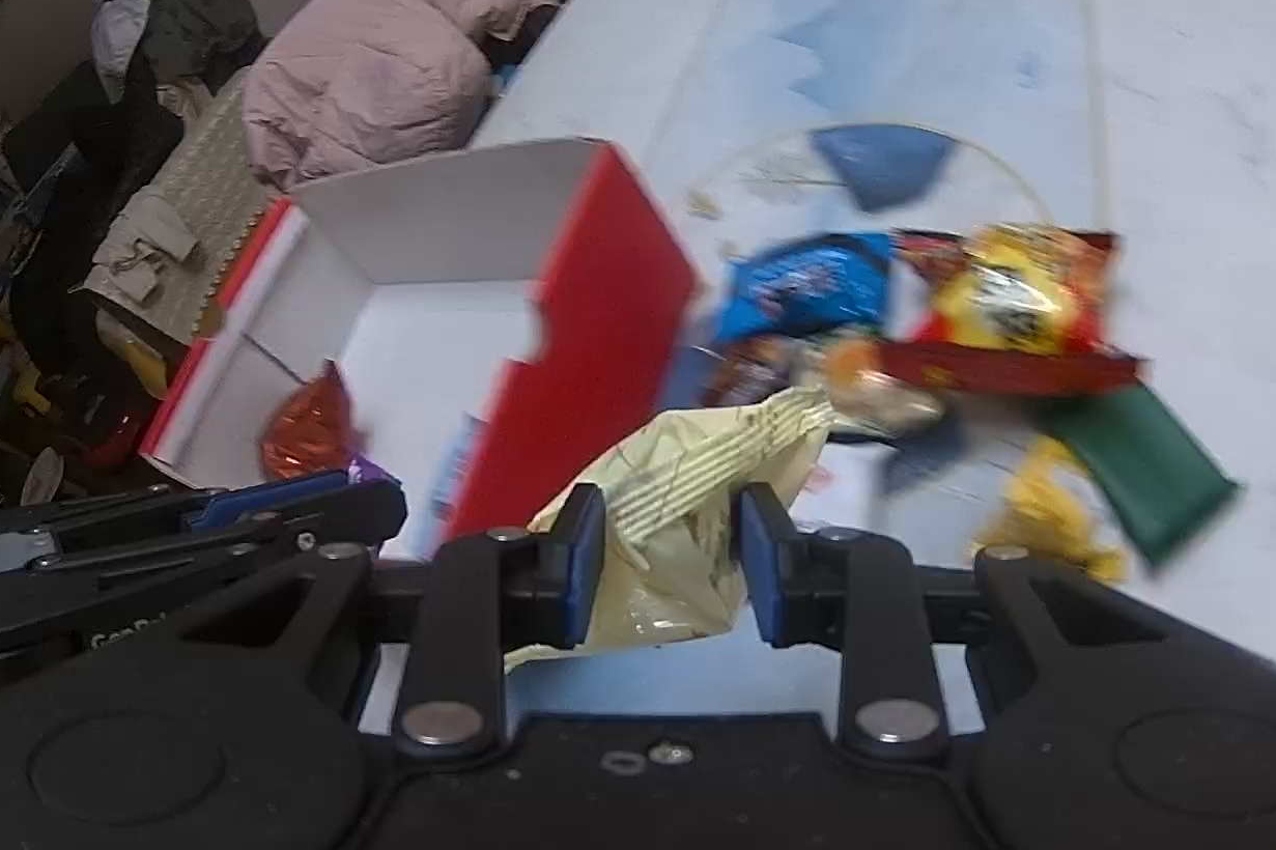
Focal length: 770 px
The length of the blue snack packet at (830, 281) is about 7.8 cm.
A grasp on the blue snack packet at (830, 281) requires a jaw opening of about 4.5 cm.
